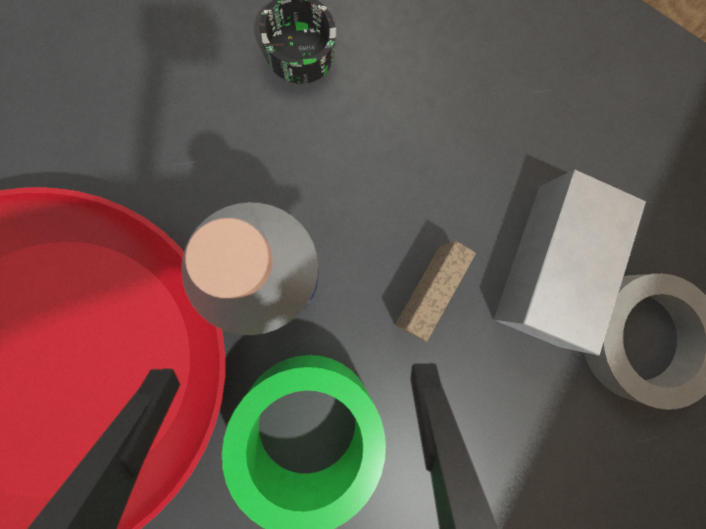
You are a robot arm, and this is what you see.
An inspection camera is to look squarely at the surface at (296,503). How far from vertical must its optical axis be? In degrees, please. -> 90°.
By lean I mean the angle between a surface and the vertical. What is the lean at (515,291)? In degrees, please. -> 0°.
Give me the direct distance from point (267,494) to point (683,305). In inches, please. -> 14.3in.
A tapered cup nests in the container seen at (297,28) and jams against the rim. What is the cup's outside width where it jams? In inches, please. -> 2.0in.
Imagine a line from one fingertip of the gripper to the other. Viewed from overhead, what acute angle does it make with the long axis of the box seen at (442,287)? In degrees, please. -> 58°.
